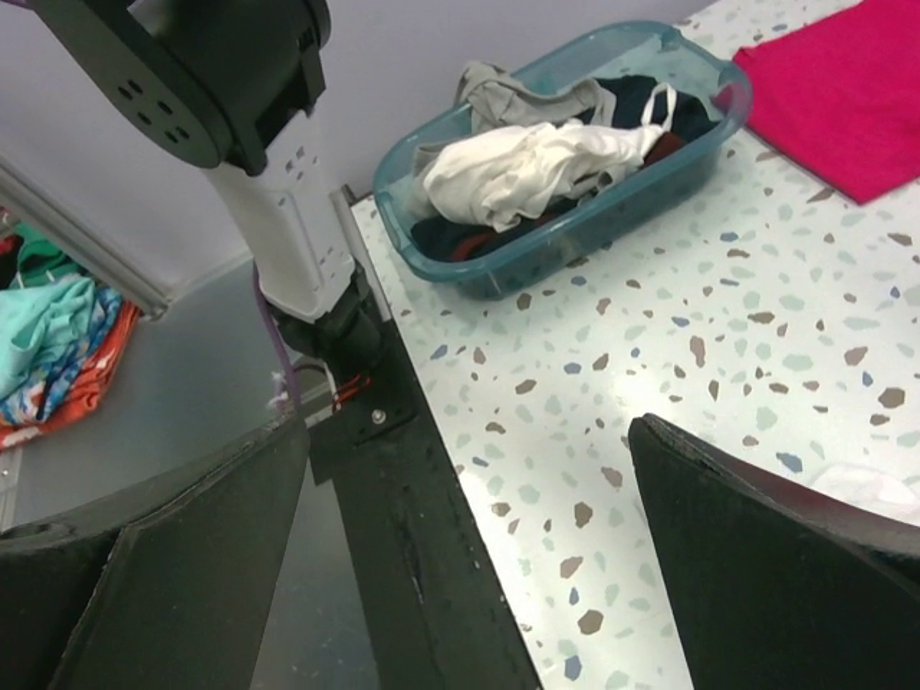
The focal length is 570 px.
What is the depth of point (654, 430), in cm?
13.1
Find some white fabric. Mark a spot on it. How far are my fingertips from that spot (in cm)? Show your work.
Where the fingertips would meet: pixel (466, 421), depth ≈ 14.9 cm
White fabric: pixel (499, 176), depth ≈ 51.9 cm
Ahead = object depth − fingertip depth = 51.9 − 14.9 = 37.0 cm
Right of the fingertips ≈ 2.7 cm
Down from the fingertips ≈ -18.1 cm
Total distance = √(ahead² + right² + down²) = √(37.0² + 2.7² + (-18.1)²) = 41.3 cm
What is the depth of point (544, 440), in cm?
48.7
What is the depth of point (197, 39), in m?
0.23
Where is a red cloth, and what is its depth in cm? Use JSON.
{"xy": [835, 82], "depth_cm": 57.4}
